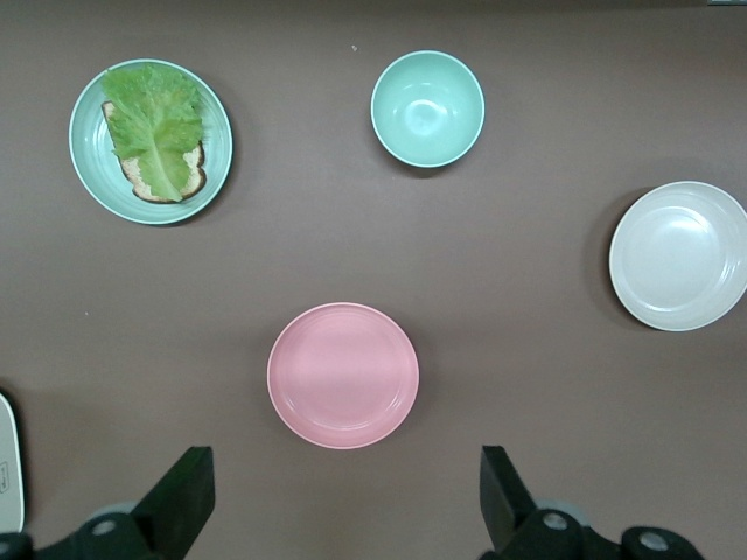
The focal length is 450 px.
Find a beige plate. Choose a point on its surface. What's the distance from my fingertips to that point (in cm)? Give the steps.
Where the fingertips would meet: at (348, 456), depth ≈ 16.4 cm
Beige plate: at (679, 256), depth ≈ 59.6 cm
Ahead = object depth − fingertip depth = 59.6 − 16.4 = 43.2 cm
Right of the fingertips ≈ 41.3 cm
Down from the fingertips ≈ -10.1 cm
Distance = √(ahead² + right² + down²) = √(43.2² + 41.3² + (-10.1)²) = 60.6 cm
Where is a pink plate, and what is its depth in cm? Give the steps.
Location: (341, 375)
Opposite edges: (267, 375), (418, 375)
Apparent span = 418 − 267 = 151 px
True span ≈ 19.8 cm
Depth = focal length × true span / apparent span = 450 × 19.8 / 151 = 59.0 cm
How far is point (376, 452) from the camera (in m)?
0.629
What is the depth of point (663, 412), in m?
0.630
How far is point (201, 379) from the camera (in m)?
0.613
